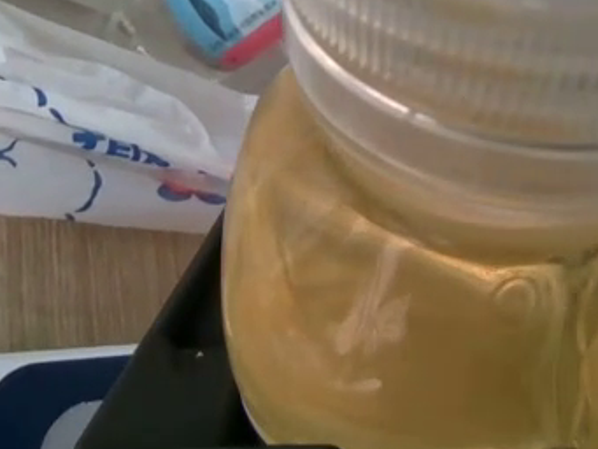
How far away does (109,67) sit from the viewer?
0.188 meters

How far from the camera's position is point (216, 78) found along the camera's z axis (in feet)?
0.889

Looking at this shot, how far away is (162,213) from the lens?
0.761 feet

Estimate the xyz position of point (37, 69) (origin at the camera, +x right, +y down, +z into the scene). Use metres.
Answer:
(-0.073, -0.044, 0.170)

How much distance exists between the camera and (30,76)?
0.170m

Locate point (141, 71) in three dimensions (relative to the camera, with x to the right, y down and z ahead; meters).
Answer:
(-0.053, -0.053, 0.201)

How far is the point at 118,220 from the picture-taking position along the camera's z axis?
8.95 inches

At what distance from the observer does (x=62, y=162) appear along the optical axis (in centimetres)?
19.0

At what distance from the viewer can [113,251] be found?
0.250 meters

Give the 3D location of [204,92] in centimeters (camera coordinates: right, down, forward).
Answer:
(-3.6, -5.2, 22.9)

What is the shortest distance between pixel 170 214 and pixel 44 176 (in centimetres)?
5.3

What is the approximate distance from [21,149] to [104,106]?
0.087 feet

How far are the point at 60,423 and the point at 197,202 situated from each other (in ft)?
0.335

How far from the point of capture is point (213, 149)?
8.17 inches

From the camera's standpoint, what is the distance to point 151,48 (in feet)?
0.898
